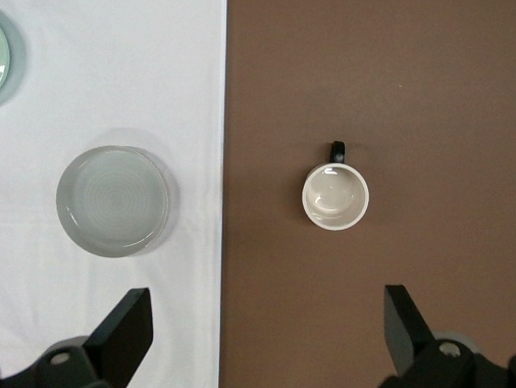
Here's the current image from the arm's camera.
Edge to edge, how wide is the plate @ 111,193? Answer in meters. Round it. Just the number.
0.18
